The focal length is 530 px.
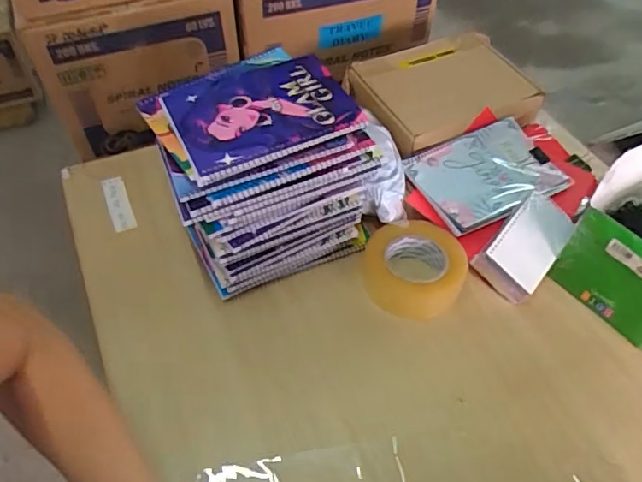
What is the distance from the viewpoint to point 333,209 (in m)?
0.694

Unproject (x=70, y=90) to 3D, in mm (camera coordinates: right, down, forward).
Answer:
(-456, -274, 978)

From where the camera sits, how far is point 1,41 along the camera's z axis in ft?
7.713

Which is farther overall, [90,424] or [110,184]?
[110,184]

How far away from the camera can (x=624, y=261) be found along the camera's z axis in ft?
2.082

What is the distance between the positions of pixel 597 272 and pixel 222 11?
2.519 feet

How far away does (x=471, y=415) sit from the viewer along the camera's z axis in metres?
0.623

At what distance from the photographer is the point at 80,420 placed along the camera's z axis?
1.309 ft

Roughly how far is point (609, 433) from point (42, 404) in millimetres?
588

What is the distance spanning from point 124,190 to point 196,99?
0.996ft

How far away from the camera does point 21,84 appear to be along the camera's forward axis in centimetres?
245.3

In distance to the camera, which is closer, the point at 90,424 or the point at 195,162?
the point at 90,424

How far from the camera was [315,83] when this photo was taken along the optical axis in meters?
0.644

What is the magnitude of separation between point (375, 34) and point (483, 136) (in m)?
0.400

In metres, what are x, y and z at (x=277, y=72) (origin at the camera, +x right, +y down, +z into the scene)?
(-0.054, -0.209, 0.660)

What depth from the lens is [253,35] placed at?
1.037 metres

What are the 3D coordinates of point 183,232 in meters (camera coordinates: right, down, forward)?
(-0.211, -0.013, 0.821)

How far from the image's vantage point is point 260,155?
566 millimetres

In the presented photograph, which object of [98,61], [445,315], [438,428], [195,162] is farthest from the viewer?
[98,61]

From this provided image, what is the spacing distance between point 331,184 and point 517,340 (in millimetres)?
316

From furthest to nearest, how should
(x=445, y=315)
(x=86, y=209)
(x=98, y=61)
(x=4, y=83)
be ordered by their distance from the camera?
1. (x=4, y=83)
2. (x=98, y=61)
3. (x=86, y=209)
4. (x=445, y=315)

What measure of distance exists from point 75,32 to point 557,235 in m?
0.835

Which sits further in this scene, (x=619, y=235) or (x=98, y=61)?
(x=98, y=61)
